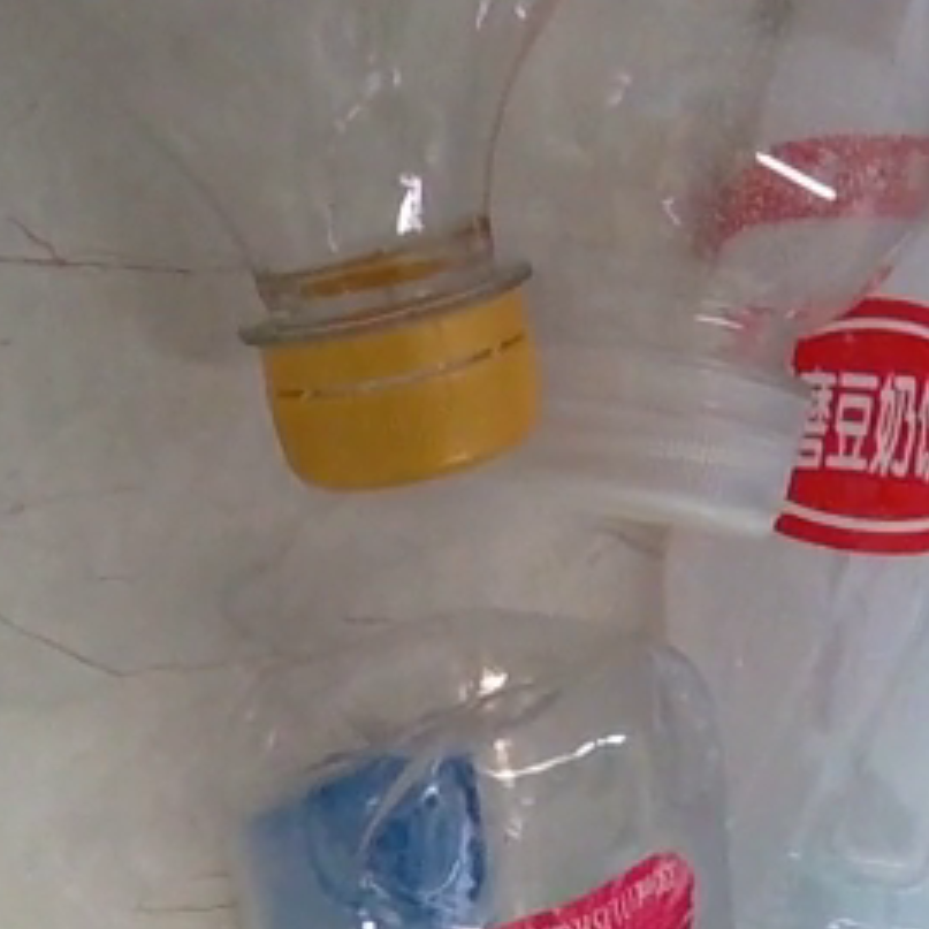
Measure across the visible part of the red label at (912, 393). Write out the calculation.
True span ≈ 3.6 cm
Opposite edges: (896, 552), (921, 305)
Span in pixels = √((921 − 896)² + (552 − 305)²) = 248 px
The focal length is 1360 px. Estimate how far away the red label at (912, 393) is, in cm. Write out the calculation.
Distance = focal length × true span ÷ span in pixels = 1360 × 3.6 ÷ 248 = 19.7 cm
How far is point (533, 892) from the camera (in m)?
0.146
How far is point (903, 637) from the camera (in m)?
0.191
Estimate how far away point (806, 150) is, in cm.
16.3
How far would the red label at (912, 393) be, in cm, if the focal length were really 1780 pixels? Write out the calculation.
Distance = focal length × true span ÷ span in pixels = 1780 × 3.6 ÷ 248 = 25.8 cm
